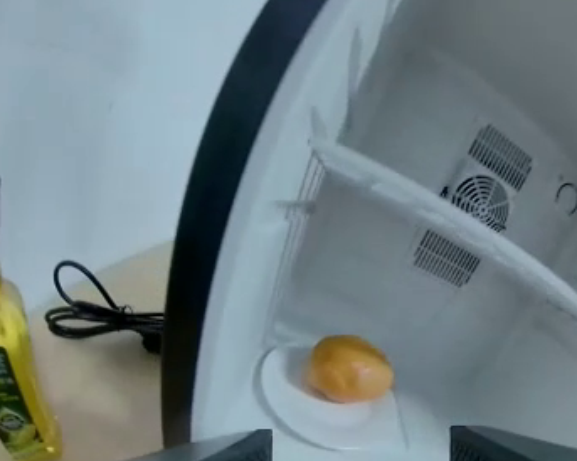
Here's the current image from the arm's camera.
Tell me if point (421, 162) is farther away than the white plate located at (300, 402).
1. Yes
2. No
1
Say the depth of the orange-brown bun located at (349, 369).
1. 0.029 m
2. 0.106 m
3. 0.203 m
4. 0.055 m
3
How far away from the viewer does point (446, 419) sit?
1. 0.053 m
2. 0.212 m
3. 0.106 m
2
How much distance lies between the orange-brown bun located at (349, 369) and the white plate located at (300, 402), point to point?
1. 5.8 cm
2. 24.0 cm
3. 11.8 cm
1
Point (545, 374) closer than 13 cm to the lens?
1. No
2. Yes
1
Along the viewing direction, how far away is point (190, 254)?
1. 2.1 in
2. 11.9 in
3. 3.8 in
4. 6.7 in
3
